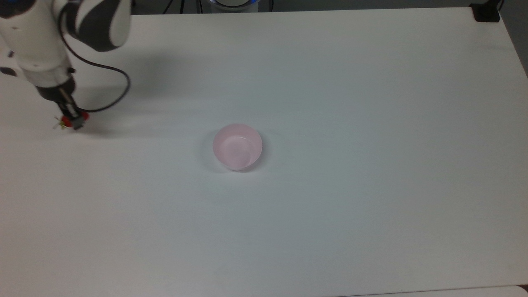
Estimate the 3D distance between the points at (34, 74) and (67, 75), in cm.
5.8
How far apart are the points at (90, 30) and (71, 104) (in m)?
0.212
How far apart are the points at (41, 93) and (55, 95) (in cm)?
2.8
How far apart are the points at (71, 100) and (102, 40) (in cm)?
19.2
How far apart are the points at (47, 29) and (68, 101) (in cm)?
19.2
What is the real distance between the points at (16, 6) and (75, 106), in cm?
27.9
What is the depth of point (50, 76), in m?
0.679
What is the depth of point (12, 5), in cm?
56.3
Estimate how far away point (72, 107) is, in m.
0.777
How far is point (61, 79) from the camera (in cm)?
70.2
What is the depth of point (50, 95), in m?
0.732
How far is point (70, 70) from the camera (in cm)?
71.1
